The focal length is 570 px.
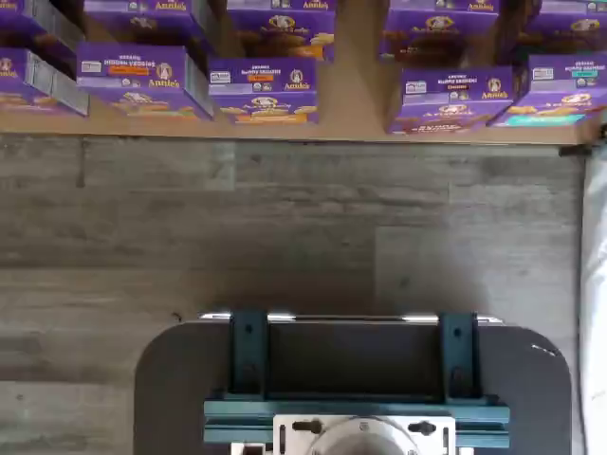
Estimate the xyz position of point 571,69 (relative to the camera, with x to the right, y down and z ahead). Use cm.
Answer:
(32.4, -21.0, 71.9)

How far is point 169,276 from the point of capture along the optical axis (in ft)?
3.31

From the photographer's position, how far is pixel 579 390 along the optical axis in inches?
38.68

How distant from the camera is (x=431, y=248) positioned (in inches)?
39.03

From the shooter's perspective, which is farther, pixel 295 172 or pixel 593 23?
pixel 295 172

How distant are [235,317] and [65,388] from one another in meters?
0.54

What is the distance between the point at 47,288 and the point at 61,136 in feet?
0.88

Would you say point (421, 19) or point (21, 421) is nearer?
point (421, 19)

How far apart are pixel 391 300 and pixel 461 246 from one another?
15.2 cm

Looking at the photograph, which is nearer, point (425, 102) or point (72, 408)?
point (425, 102)

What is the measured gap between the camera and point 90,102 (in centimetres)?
94.0

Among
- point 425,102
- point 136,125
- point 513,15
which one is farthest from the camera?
point 136,125

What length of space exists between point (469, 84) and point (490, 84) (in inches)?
1.05

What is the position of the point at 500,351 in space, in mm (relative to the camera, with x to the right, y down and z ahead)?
(211, 127, 642)

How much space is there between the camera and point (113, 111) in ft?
3.09

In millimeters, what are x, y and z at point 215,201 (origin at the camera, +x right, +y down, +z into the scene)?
(-169, -64, 1005)

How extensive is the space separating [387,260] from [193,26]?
0.49 meters

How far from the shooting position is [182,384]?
665 mm

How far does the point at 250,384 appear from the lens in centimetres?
64.4

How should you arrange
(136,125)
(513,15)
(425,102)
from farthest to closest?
1. (136,125)
2. (513,15)
3. (425,102)

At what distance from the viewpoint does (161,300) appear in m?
1.01

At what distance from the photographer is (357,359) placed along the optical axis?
66.9 centimetres

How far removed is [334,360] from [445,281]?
15.25 inches
